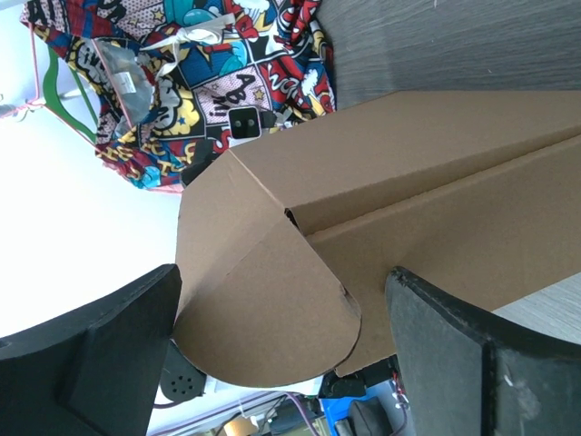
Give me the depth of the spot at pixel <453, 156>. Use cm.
It's roughly 14 centimeters from the lens.

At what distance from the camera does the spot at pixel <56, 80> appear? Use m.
The camera is 0.68 meters from the spot at pixel <56, 80>.

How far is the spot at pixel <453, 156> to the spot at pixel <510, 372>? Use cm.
9 centimeters or so.

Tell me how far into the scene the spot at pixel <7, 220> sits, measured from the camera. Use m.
I'd say 0.77 meters.

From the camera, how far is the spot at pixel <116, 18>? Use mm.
Around 592 millimeters.

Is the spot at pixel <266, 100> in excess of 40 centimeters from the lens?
Yes.

